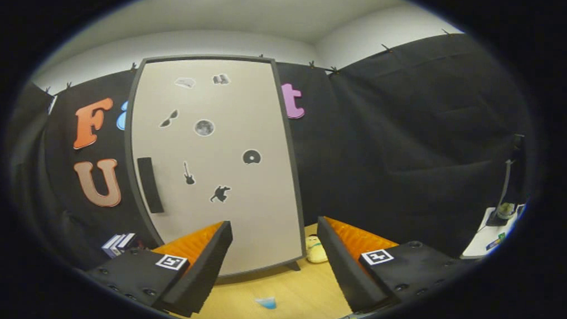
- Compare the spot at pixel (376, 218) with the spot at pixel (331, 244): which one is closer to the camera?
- the spot at pixel (331, 244)
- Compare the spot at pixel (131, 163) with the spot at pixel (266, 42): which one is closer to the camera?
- the spot at pixel (131, 163)
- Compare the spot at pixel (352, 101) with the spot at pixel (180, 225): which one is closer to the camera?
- the spot at pixel (180, 225)
